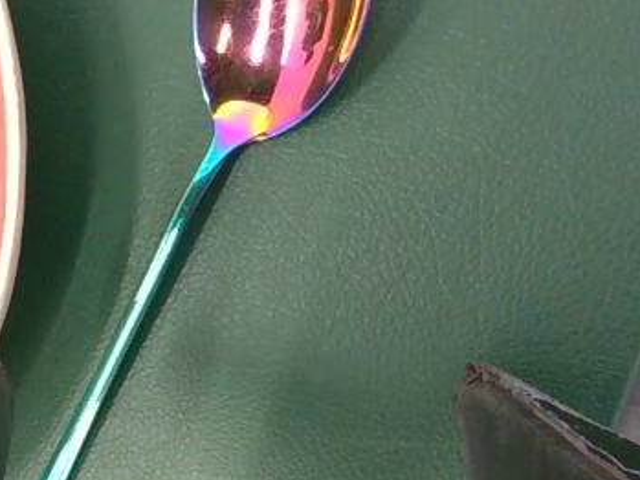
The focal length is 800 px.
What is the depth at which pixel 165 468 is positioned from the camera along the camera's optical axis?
0.176 m

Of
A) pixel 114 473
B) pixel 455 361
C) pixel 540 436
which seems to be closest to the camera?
pixel 540 436

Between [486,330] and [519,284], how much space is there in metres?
0.011

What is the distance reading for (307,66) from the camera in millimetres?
157

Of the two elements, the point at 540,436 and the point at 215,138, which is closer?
the point at 540,436

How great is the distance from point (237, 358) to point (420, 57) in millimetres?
74

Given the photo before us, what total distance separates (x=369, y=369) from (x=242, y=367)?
0.028m

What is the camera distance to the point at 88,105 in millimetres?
191

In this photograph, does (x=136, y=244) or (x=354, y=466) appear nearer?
(x=354, y=466)

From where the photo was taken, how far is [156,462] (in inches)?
6.99

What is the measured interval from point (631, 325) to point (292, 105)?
7.6cm

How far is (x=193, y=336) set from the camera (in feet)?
0.580

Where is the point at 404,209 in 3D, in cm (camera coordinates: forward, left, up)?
(16.4, -1.7, 0.6)

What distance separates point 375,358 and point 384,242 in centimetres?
2.4

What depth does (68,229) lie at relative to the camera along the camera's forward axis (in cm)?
19.0

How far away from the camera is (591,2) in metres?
0.156

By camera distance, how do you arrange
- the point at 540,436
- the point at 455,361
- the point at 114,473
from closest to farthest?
the point at 540,436
the point at 455,361
the point at 114,473

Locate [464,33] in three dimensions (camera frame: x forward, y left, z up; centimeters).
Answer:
(16.3, -2.8, 4.0)

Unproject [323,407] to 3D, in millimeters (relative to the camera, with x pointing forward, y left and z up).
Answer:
(166, 0, -35)

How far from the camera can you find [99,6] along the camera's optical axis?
0.629 feet

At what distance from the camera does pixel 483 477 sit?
0.442 feet

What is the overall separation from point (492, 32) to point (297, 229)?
0.180 feet

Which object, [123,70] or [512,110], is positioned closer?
[512,110]
